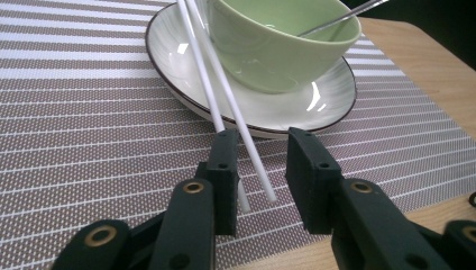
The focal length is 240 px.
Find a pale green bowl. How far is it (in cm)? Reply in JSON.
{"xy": [275, 61], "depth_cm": 16.3}
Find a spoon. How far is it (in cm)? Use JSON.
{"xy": [350, 14], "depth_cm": 19.4}
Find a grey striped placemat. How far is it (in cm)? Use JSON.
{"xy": [104, 142], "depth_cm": 15.6}
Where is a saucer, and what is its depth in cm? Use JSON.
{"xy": [310, 109], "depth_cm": 21.1}
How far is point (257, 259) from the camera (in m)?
0.14
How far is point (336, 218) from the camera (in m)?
0.08
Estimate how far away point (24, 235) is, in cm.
11.6
